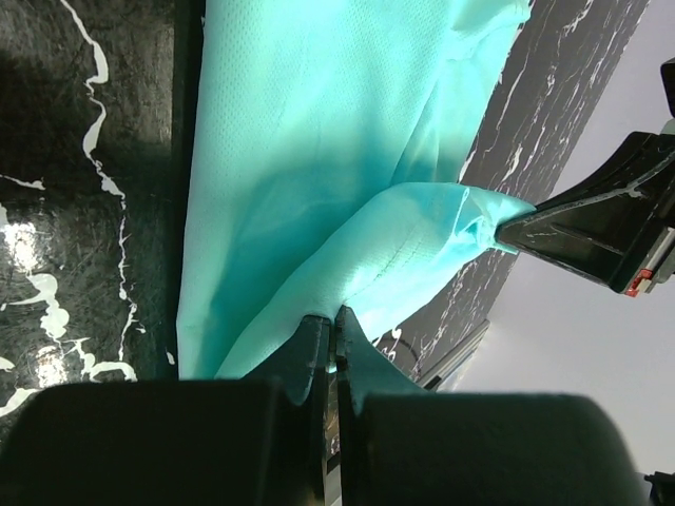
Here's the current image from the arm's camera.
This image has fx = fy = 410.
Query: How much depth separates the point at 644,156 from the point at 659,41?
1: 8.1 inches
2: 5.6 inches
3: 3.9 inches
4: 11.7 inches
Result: 4: 11.7 inches
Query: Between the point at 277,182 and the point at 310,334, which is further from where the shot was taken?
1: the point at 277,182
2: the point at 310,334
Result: 1: the point at 277,182
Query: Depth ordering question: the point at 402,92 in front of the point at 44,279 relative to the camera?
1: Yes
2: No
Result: 2: No
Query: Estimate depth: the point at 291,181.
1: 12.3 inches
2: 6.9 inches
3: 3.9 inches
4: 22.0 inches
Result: 2: 6.9 inches
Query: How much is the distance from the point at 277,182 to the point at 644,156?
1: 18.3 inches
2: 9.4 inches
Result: 2: 9.4 inches
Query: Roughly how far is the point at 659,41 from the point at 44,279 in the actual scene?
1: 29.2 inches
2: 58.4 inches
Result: 1: 29.2 inches
